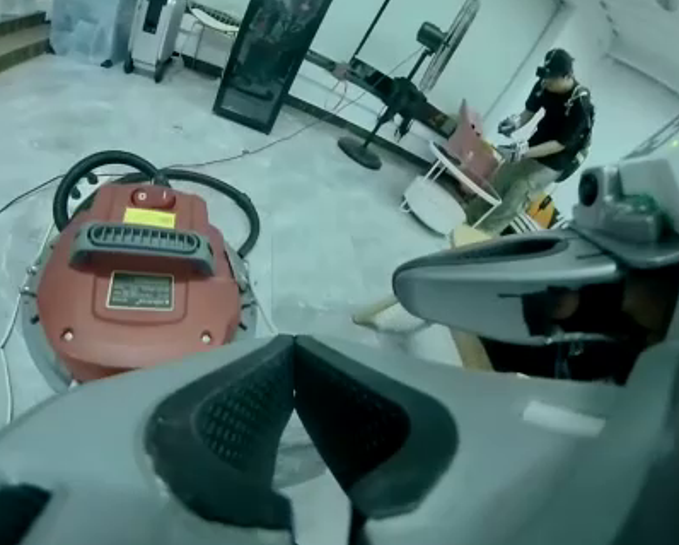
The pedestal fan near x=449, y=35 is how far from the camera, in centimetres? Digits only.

127.1

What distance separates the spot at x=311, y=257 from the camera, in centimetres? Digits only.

103.3

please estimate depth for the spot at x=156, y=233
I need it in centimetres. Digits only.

20.9

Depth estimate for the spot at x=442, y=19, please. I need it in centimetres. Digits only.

165.7

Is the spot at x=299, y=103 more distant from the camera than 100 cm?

Yes

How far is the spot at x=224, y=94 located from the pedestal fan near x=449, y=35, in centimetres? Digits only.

160.6

